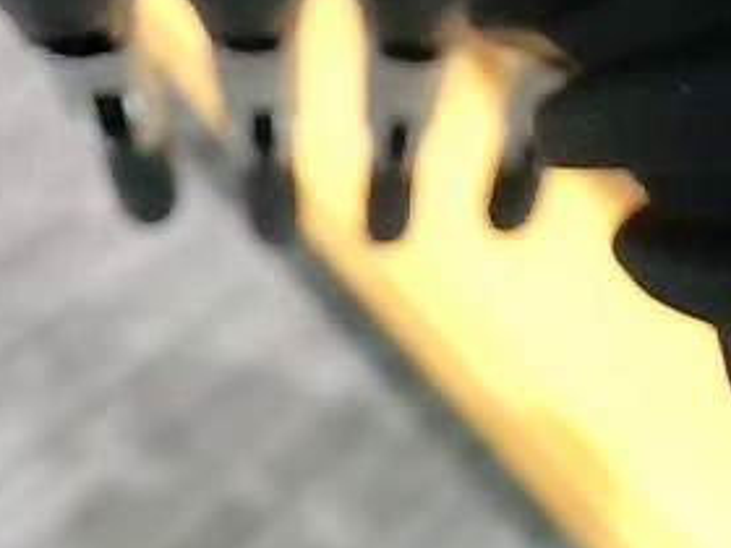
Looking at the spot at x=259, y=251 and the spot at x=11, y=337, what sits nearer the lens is the spot at x=11, y=337.
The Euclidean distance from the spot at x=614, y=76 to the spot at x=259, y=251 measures fifty-four centimetres.
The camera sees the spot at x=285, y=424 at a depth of fifty-five centimetres.
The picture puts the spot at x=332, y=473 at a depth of fifty-four centimetres.
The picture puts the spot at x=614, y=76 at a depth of seven centimetres.
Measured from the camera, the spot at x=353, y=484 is fifty-five centimetres away.
